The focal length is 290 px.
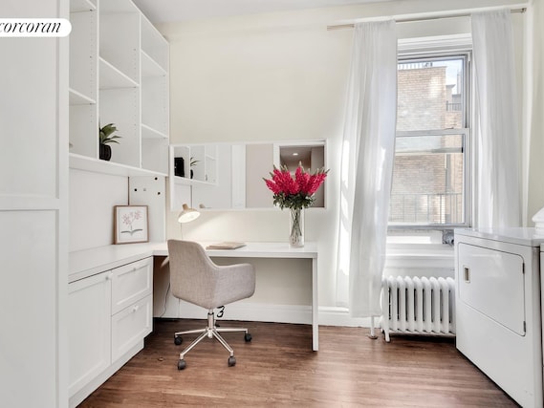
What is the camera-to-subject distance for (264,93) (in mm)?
2615

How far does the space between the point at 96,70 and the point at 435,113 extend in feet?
8.36

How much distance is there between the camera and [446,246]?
8.05 ft

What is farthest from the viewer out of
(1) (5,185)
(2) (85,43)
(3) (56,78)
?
(2) (85,43)

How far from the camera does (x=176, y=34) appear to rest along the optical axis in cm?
271

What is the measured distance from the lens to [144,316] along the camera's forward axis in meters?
2.09

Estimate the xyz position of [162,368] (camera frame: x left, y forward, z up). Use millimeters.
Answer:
(699, 1875, -1045)

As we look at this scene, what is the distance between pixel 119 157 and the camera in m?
2.27

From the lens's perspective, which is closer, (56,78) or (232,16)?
(56,78)

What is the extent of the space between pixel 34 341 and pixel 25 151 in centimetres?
70

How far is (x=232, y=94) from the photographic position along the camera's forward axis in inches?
105

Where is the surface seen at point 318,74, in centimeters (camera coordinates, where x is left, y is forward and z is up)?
(-40, 253, 112)

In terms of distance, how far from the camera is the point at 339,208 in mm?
2484

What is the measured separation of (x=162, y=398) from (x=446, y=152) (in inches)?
106

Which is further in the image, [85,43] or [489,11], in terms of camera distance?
[489,11]

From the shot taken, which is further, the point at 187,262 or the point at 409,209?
the point at 409,209

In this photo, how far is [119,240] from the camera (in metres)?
2.43

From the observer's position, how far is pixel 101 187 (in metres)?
2.31

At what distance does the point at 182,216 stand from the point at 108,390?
1.19 meters

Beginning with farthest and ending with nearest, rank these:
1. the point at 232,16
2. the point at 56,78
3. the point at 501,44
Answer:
the point at 232,16 → the point at 501,44 → the point at 56,78

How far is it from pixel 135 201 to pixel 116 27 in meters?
1.39

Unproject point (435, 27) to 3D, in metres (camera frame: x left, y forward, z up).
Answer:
(-1.32, 2.37, 1.43)

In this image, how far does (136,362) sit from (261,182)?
5.28 ft
